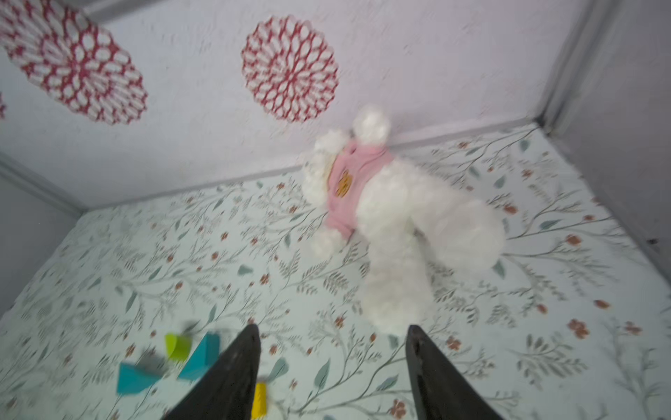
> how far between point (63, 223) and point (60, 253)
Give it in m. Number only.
0.095
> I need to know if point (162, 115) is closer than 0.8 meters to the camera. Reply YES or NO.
YES
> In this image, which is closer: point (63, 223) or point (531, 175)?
point (531, 175)
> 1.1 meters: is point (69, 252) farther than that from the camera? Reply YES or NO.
NO
